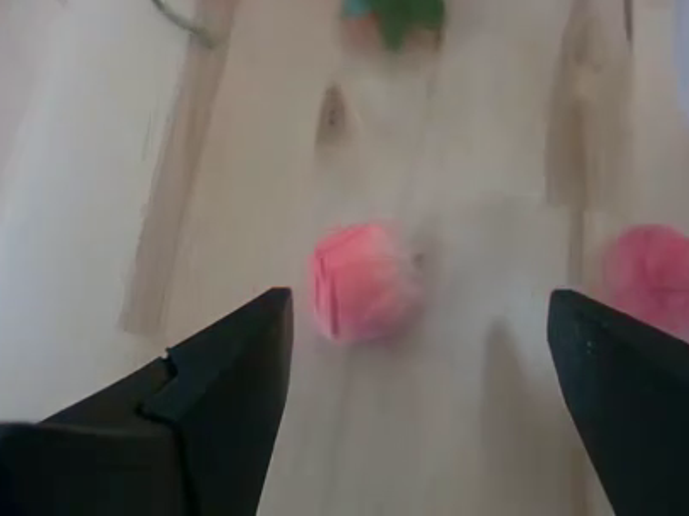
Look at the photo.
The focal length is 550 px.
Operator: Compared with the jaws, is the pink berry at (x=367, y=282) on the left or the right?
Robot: From what I can see, left.
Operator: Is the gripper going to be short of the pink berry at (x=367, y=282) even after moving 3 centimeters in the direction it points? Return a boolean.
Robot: false
